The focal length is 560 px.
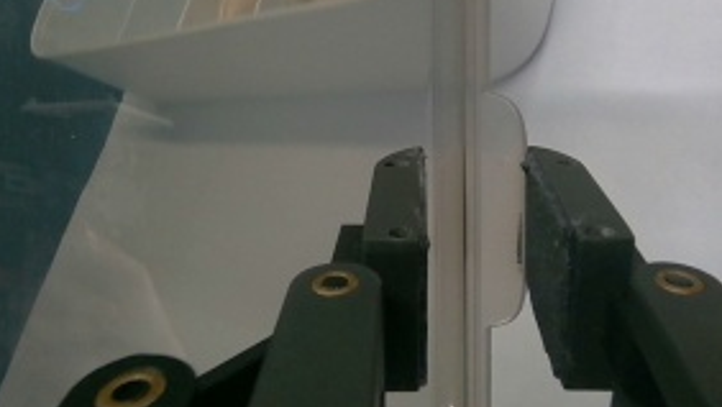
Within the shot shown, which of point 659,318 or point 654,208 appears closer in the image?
point 659,318

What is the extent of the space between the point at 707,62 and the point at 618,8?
4.3cm

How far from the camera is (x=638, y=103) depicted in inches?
7.31

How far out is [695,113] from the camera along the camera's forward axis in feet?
0.57

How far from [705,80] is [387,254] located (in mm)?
157

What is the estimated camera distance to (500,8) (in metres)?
0.19

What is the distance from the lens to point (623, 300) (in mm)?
70

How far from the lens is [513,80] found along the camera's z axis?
222 mm

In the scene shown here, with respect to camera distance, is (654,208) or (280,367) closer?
(280,367)

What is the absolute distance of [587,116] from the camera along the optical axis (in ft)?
0.65

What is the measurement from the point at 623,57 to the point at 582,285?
0.509ft

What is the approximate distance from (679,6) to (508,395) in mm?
151

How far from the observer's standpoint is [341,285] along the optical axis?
7.5cm

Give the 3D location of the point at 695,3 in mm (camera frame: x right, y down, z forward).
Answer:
(120, -72, 183)

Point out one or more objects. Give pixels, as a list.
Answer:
- lid (459, 14)

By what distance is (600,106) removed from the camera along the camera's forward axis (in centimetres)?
19.5

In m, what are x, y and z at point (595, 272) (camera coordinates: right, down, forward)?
(0.031, 0.009, 0.071)
